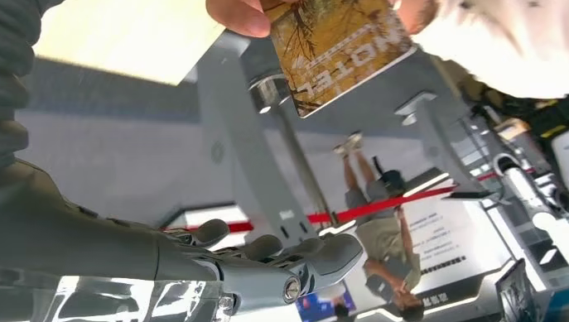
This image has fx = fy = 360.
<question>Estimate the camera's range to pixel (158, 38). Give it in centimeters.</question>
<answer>48.9 centimeters</answer>
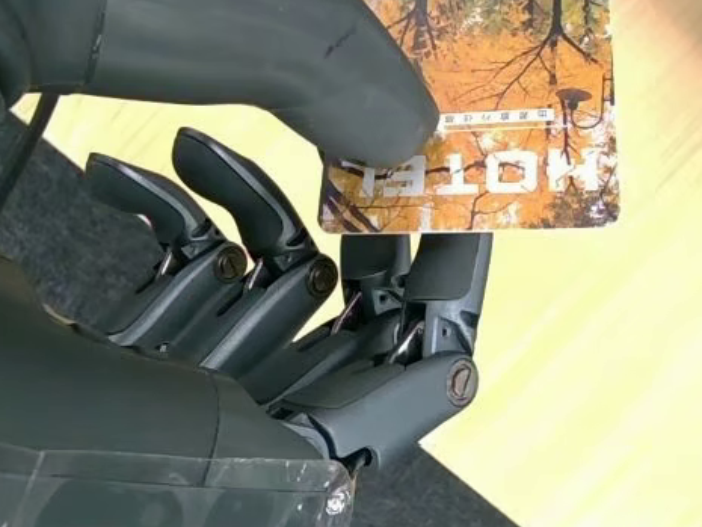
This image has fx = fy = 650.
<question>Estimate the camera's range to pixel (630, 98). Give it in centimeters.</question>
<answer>44.4 centimeters</answer>
